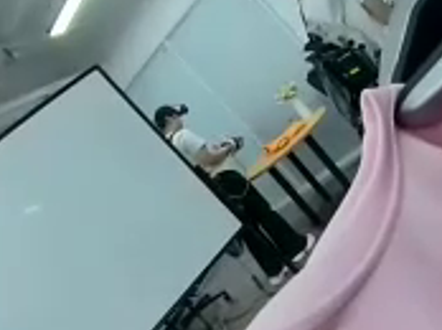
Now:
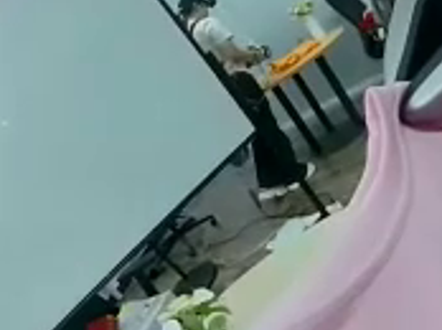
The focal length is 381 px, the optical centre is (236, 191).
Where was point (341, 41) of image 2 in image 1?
[326, 119]
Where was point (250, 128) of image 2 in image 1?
[237, 224]
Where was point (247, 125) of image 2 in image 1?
[235, 222]
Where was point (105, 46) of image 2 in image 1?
[111, 172]
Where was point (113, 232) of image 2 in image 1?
[128, 323]
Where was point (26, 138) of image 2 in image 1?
[54, 253]
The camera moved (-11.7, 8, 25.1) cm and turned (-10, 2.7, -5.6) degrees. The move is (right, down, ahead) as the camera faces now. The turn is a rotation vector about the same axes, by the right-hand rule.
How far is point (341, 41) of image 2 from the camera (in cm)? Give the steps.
In image 1: (326, 119)
Lens distortion: too large to triangulate
Depth by eye: about 341.6 cm
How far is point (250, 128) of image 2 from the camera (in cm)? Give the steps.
In image 1: (237, 224)
Lens distortion: small
With the camera's turn undone = (237, 224) rotated by (10, -2.7, 5.6) degrees = (219, 156)
Disparity in x = 219 - 250 = -31 px
Pixels from centre = 219 - 236 = -17 px
Depth = (focal length * move right - pixels from centre * move ahead) / disparity = (381 * (-11.7) - (-17) * 25.1) / (-31) = (-4457.7 - (-426.7)) / (-31) = -4031 / (-31) = 130.0 cm
